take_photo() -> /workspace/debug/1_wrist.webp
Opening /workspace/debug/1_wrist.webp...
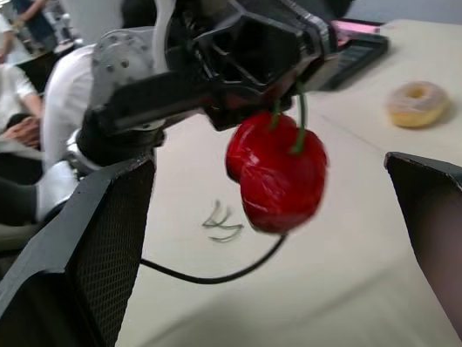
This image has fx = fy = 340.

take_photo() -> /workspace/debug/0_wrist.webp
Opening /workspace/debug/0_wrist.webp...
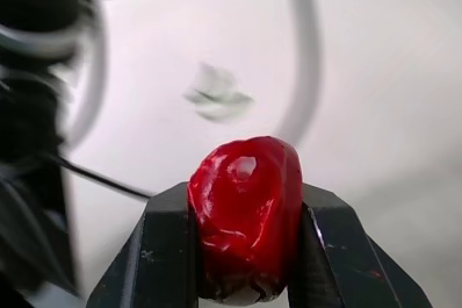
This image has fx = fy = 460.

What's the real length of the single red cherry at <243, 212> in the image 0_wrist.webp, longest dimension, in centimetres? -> 2.7
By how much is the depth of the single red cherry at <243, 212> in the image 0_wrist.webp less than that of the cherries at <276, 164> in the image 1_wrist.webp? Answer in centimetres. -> 2.1
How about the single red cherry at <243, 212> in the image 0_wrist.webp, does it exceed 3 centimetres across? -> No.
